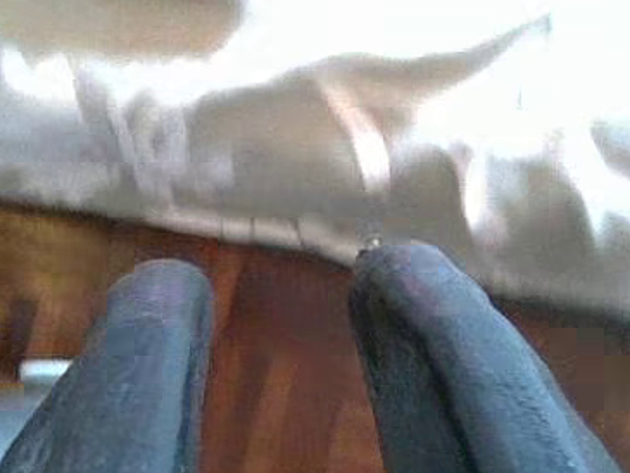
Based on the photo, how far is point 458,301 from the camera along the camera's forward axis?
0.078m

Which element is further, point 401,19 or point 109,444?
point 401,19

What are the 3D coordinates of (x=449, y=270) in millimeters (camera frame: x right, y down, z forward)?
(17, 4, 90)

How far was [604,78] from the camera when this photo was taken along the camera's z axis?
0.310 meters

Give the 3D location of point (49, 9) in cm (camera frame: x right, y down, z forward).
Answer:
(-11.3, -9.6, 29.0)

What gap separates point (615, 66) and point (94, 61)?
22.8cm

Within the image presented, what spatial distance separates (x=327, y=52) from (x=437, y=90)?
0.052 metres

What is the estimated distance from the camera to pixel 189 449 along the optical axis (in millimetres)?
62

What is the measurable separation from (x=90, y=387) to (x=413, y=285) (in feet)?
0.126

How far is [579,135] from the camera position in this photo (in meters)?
0.320

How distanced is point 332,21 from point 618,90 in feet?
0.424

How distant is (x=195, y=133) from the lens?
0.335 metres

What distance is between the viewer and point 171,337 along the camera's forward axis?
71mm

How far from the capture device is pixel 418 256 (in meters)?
0.094

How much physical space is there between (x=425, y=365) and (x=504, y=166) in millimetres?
273

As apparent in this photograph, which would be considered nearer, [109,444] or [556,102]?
[109,444]

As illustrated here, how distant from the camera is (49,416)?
0.062m

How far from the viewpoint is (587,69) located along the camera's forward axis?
1.012 ft

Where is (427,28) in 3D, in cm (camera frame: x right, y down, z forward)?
(4.6, -8.7, 29.6)

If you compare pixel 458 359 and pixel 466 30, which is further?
pixel 466 30
